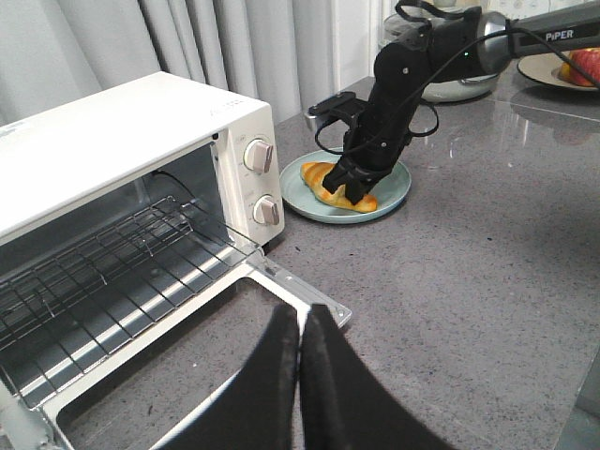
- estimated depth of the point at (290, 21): 86cm.
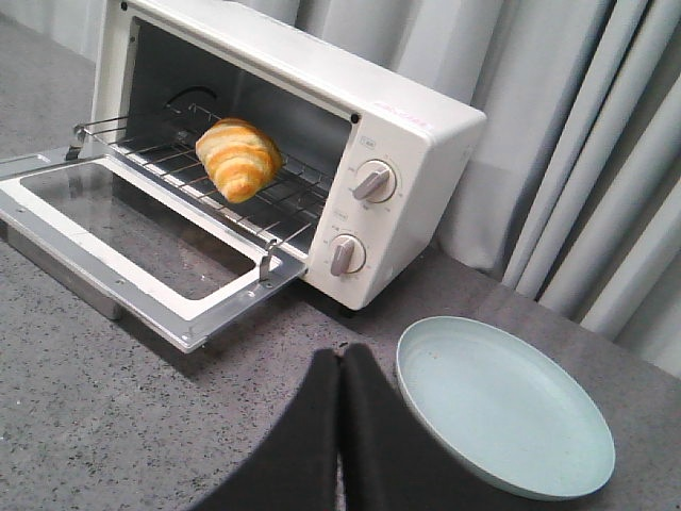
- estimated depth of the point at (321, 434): 8cm.
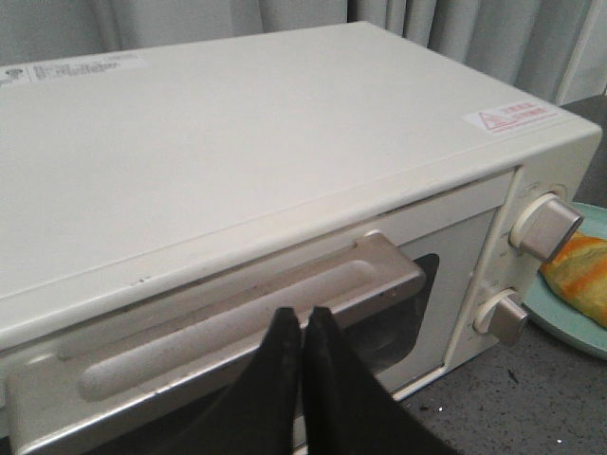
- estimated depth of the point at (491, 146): 21cm.
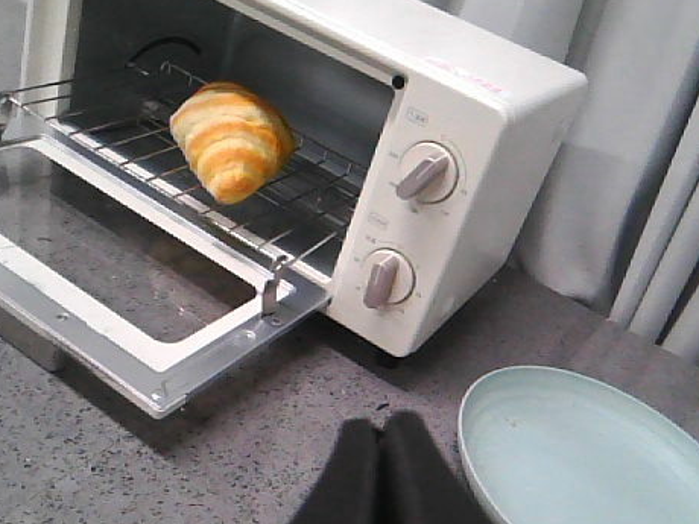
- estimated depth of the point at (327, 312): 50cm.
